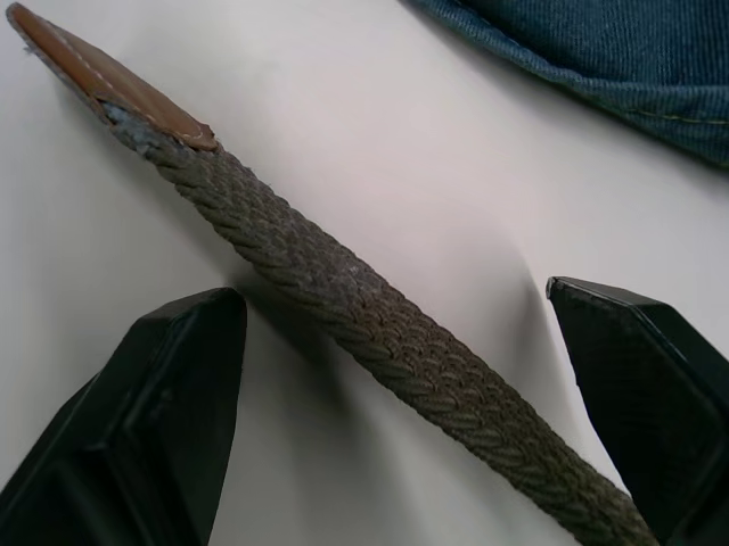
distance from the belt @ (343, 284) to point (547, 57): 10 centimeters
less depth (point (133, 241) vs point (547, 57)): point (133, 241)
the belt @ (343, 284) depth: 8 centimeters
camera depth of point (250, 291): 9 centimeters
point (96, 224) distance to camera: 9 centimeters
